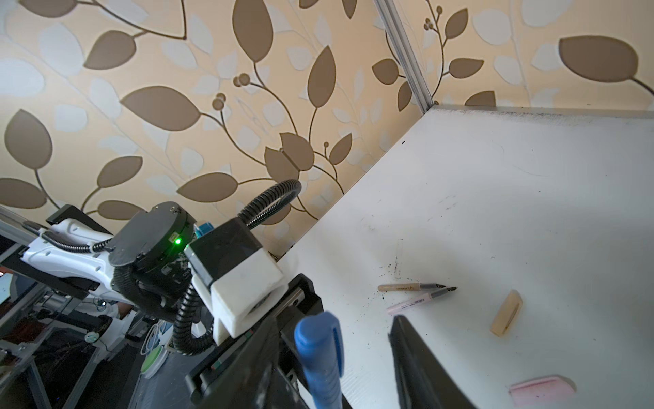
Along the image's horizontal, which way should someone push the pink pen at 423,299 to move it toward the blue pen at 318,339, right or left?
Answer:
left
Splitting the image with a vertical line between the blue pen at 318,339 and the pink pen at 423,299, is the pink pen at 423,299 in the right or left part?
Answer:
right
